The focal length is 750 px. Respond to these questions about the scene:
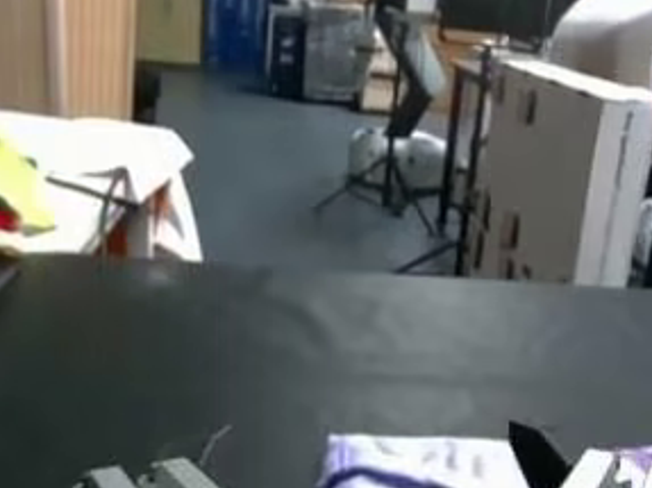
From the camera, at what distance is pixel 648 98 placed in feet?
4.457

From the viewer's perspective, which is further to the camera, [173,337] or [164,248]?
[164,248]

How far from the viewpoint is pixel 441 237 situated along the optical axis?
325.8 centimetres

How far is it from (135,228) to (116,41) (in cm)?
142.6

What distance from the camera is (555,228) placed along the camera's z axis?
1.538m

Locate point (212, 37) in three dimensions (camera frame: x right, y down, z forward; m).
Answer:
(-1.139, -2.075, 7.600)

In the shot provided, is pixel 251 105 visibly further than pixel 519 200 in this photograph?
Yes

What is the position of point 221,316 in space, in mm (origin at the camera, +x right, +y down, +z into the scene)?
(-80, 56, 576)

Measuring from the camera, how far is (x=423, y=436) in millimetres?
443

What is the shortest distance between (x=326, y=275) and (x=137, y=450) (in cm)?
28.5

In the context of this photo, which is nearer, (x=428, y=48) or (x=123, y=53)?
(x=123, y=53)

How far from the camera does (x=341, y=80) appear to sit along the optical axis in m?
6.359

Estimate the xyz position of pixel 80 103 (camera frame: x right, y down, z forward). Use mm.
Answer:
(-732, -419, 2258)

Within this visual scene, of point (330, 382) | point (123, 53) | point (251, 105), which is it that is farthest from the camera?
point (251, 105)

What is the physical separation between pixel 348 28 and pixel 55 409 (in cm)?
602.4

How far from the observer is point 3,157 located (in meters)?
0.743

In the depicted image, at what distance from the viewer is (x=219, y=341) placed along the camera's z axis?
540 mm

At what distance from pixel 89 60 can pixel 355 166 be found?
2.002 meters

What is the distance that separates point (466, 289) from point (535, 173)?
1063 mm

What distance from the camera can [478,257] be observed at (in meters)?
2.072

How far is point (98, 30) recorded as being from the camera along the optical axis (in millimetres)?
2310

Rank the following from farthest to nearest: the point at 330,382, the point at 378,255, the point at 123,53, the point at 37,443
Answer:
the point at 378,255 > the point at 123,53 > the point at 330,382 > the point at 37,443

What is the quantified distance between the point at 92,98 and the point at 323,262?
40.95 inches
